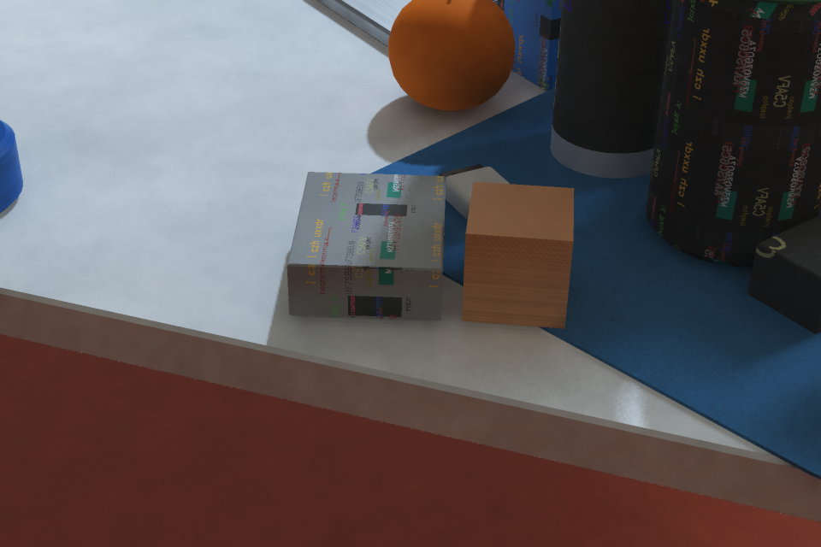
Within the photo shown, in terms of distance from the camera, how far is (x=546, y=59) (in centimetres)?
76.0

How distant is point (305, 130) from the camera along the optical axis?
723mm

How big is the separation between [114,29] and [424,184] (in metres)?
0.329

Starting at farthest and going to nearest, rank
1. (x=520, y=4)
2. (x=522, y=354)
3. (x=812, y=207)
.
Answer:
1. (x=520, y=4)
2. (x=812, y=207)
3. (x=522, y=354)

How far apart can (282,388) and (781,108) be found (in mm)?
251

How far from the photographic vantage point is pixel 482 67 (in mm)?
708

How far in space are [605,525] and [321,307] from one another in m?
0.859

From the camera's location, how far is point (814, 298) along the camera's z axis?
1.817ft

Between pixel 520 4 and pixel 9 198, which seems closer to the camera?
pixel 9 198

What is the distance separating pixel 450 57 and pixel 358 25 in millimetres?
160

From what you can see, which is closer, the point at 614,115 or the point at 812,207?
the point at 812,207

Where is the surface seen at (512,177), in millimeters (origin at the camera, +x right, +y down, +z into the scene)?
(55, -51, 677)

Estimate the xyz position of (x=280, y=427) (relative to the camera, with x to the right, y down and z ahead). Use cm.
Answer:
(-15.2, 17.9, 147.2)

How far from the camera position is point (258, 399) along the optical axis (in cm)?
151.4

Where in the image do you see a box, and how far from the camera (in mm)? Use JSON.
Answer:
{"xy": [369, 247], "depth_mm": 564}

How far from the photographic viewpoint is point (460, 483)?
1397 mm

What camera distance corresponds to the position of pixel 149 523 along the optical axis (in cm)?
134.0

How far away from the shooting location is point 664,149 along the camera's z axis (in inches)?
23.60
